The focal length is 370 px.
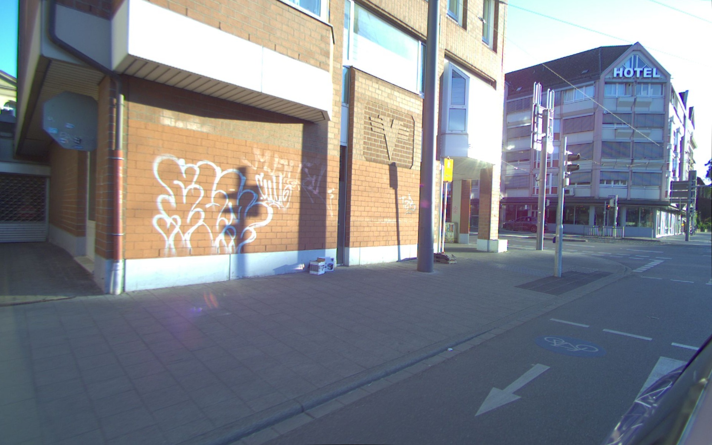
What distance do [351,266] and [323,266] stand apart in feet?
3.71

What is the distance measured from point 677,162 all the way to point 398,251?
52997 millimetres

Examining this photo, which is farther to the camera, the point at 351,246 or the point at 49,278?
the point at 351,246

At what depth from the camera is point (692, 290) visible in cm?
790

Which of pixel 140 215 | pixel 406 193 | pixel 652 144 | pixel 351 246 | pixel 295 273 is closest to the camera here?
pixel 140 215

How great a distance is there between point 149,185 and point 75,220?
3.43 metres

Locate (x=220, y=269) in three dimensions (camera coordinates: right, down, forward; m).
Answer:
(-2.44, 0.92, 6.85)

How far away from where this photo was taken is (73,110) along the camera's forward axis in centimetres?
607

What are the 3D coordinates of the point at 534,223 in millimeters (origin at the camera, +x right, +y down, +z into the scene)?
(19007, 466, 38238)

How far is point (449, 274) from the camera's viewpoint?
867 cm

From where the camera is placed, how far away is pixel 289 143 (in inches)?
309

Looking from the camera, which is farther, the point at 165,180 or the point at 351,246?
the point at 351,246

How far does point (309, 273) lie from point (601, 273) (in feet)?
26.4

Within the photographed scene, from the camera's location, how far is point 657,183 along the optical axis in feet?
126

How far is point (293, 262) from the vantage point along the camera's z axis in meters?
8.03

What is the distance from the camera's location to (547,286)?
8.00 m

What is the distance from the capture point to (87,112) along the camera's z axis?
6.20 metres

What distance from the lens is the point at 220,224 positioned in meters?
6.87

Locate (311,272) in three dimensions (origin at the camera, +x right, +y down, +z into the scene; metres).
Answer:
(-0.87, 1.13, 8.04)

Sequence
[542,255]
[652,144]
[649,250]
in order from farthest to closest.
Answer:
[652,144] → [649,250] → [542,255]

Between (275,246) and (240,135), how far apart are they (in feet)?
7.38

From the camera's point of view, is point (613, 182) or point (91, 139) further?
point (613, 182)

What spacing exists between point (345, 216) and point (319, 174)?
1384 millimetres
